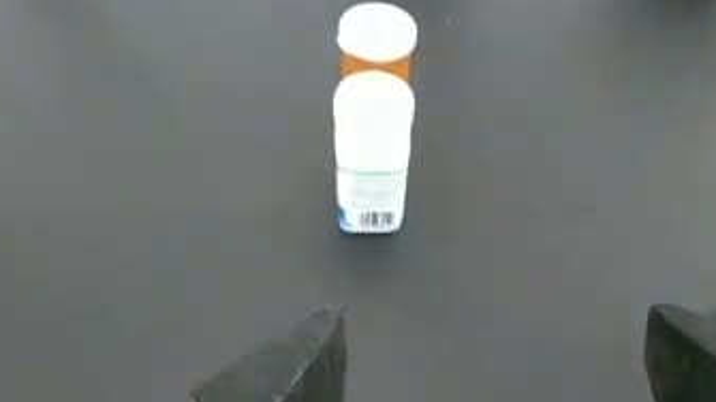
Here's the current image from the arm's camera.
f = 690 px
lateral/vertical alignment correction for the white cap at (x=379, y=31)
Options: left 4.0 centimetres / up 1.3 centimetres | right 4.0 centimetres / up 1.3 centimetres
left 4.0 centimetres / up 1.3 centimetres
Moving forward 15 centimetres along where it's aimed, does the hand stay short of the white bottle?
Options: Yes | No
Yes
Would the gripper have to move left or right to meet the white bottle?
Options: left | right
left
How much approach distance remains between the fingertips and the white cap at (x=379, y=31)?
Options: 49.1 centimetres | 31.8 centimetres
31.8 centimetres
